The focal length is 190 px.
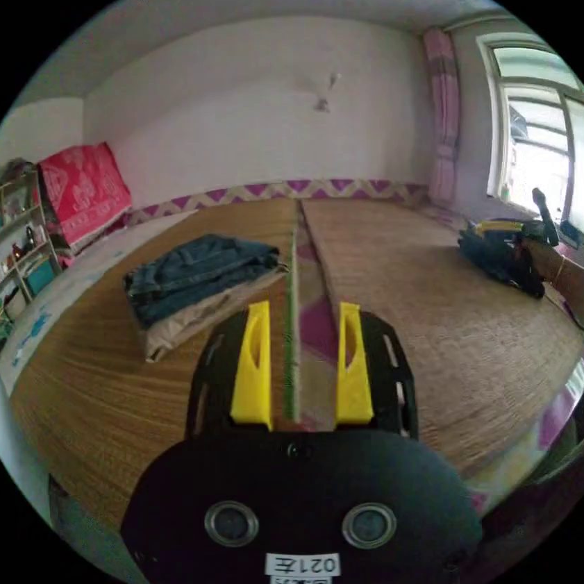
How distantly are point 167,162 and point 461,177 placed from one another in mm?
3041

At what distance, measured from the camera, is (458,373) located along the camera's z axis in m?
0.260

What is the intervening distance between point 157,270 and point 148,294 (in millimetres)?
115

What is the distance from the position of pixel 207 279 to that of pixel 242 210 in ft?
4.035

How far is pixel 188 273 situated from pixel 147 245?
1.024 m

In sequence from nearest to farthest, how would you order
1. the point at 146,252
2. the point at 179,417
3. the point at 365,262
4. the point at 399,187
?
the point at 179,417
the point at 365,262
the point at 146,252
the point at 399,187

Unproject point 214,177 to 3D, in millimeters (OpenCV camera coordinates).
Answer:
(-820, -1192, 1789)

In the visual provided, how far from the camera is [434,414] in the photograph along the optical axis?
8.41 inches

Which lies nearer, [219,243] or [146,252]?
[219,243]

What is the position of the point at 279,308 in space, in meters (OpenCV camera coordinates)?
(-0.028, 0.037, 0.441)

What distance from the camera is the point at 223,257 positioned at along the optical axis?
48.9cm

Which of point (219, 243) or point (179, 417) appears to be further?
point (219, 243)

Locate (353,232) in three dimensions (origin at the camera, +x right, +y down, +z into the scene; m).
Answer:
(0.291, -0.287, 0.900)

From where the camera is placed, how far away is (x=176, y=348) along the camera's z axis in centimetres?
36.7

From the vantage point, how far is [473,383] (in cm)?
23.4

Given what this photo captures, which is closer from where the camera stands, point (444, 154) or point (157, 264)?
point (157, 264)

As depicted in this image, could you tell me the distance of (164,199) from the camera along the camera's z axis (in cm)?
187.5

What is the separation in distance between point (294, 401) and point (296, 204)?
1.546 m

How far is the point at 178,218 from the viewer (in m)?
1.675

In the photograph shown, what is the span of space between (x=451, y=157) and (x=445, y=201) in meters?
0.480

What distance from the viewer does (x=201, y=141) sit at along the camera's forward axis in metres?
1.558

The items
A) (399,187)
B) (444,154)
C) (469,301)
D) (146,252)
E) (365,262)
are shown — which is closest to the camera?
(469,301)

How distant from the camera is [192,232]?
1.118 metres
